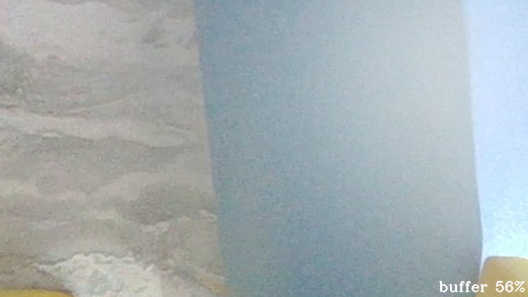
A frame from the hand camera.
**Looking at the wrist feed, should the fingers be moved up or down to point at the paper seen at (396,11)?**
up

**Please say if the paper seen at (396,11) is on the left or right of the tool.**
right

